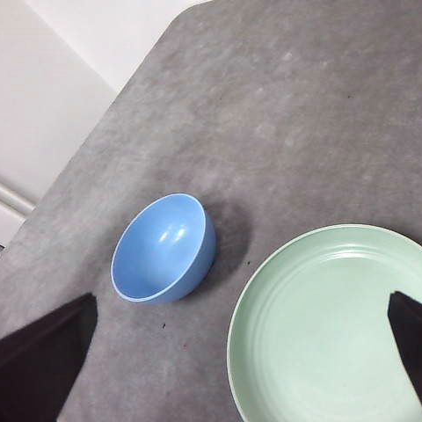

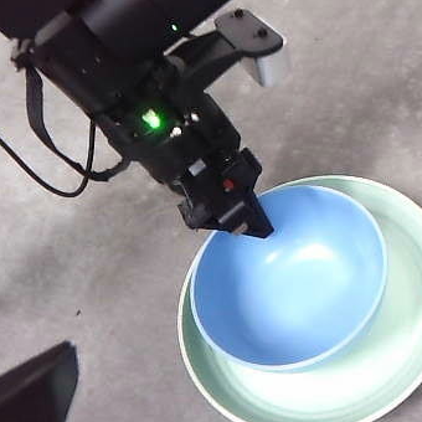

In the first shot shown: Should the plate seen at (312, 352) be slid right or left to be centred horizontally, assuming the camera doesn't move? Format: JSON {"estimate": "left"}
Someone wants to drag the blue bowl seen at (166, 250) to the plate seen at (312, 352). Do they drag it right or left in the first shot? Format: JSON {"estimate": "right"}
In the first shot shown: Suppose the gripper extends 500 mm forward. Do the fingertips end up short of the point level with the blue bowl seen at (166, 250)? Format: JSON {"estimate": false}
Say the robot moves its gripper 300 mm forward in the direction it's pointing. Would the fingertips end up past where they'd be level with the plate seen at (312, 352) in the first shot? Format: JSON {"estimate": true}
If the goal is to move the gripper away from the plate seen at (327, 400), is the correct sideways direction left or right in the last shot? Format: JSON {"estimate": "left"}
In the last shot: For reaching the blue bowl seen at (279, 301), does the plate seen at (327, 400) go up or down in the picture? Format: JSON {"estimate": "up"}
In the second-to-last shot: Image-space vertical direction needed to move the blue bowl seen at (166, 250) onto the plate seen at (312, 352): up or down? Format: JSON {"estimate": "down"}
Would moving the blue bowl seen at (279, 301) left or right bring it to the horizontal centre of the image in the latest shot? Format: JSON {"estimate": "left"}
